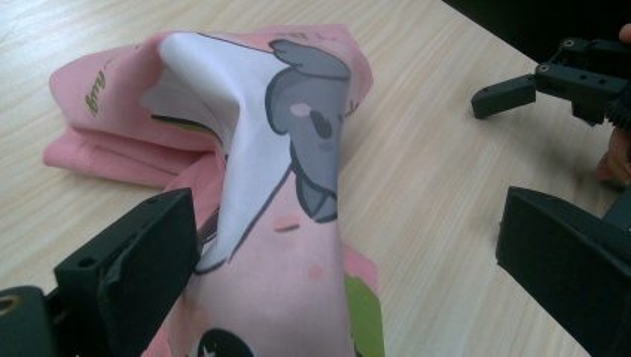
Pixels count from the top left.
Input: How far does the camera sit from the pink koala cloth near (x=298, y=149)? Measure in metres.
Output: Roughly 0.093 metres.
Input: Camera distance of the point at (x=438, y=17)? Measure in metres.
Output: About 0.301 metres from the camera.
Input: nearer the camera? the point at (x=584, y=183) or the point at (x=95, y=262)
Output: The point at (x=95, y=262).
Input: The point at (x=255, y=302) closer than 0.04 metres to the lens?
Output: no
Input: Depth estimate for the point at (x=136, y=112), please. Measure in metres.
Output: It's roughly 0.130 metres from the lens.
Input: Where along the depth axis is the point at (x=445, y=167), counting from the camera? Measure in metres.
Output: The camera is 0.216 metres from the point at (x=445, y=167).
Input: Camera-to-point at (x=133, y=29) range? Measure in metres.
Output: It's roughly 0.211 metres from the lens.
